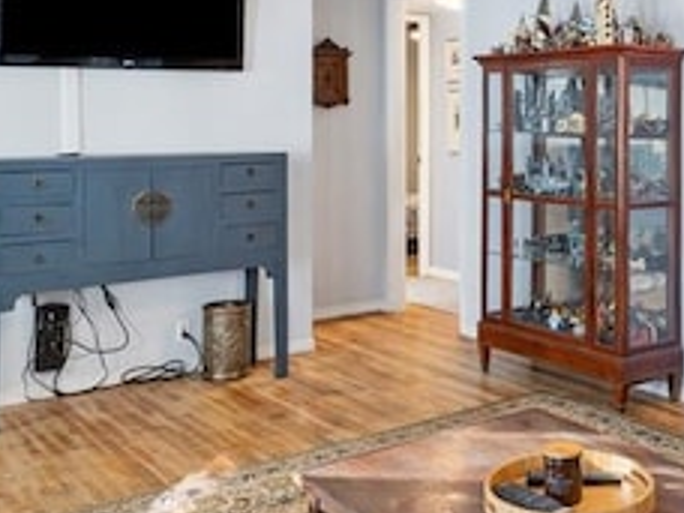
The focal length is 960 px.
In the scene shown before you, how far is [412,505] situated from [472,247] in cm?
347

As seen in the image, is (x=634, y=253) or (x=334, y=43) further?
(x=334, y=43)

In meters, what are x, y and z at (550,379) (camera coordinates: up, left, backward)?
(-0.60, -1.01, -4.65)

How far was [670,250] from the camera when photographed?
164 inches

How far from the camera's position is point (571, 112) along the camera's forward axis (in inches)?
169

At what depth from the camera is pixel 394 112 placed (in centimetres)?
615

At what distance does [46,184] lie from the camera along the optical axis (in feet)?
14.3

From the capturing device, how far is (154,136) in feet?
16.2

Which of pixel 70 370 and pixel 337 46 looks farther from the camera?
pixel 337 46

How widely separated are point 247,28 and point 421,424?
7.43 feet

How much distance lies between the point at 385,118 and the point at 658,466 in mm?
4219

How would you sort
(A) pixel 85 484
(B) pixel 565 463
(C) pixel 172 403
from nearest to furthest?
(B) pixel 565 463 → (A) pixel 85 484 → (C) pixel 172 403

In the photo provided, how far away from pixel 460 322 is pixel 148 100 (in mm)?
2172

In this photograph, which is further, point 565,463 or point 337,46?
point 337,46

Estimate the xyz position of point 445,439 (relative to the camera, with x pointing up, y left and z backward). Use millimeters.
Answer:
(-459, -274, -2510)

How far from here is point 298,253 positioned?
545cm

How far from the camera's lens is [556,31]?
14.6 ft

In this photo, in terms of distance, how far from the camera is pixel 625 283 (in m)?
4.06

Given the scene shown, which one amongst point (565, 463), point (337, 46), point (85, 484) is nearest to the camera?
point (565, 463)

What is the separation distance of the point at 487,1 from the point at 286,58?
44.5 inches

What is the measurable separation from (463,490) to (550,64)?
268 cm

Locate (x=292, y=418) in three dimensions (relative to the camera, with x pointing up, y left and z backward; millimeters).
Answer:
(-663, 170, -4299)

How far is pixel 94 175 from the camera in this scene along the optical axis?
444cm
